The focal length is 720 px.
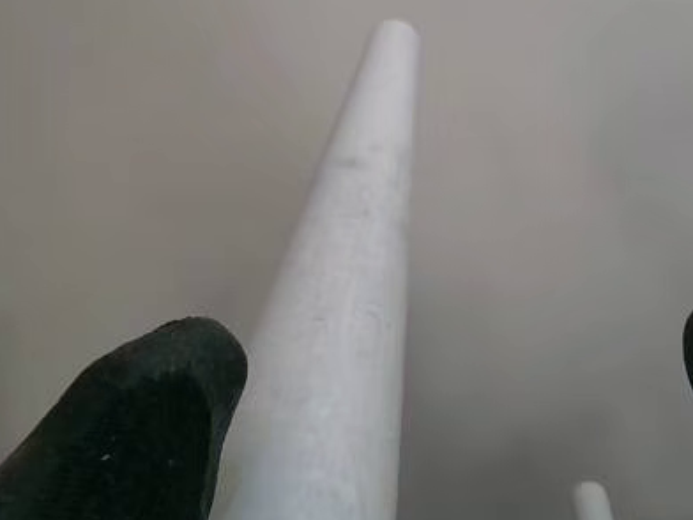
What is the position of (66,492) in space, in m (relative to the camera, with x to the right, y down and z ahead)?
(-0.024, 0.020, 0.065)

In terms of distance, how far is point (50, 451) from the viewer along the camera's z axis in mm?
68

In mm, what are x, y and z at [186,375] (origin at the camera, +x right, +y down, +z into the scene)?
(-17, 13, 81)

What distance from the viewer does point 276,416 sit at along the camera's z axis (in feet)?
0.435

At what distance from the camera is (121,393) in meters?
0.074

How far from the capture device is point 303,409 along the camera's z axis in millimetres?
134

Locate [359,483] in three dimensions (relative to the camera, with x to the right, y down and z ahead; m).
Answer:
(0.002, 0.039, 0.124)

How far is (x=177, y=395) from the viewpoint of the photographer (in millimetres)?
79

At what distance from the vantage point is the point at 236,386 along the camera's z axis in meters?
0.097

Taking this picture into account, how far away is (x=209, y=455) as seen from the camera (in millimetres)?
85

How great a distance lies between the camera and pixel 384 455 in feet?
0.441

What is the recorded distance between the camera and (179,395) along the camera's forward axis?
0.079 meters
